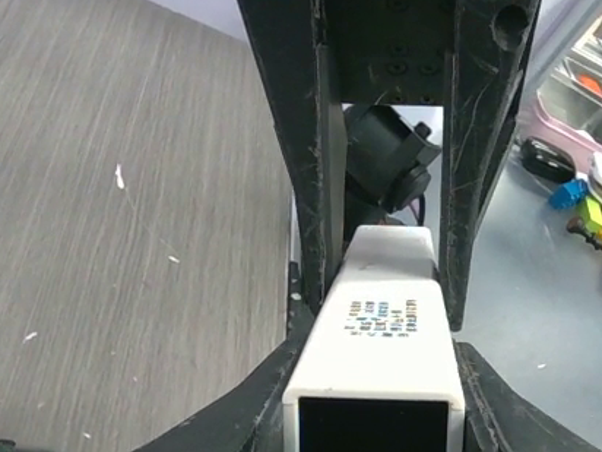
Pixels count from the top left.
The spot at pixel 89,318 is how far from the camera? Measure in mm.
Close to 453mm.
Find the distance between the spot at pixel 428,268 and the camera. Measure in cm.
Roughly 17.2cm.
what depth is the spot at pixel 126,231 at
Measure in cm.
Depth: 51.6cm.
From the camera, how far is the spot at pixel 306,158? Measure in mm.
Depth: 161mm.
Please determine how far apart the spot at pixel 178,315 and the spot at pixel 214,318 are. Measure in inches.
1.1in or so.
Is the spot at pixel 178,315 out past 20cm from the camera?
yes
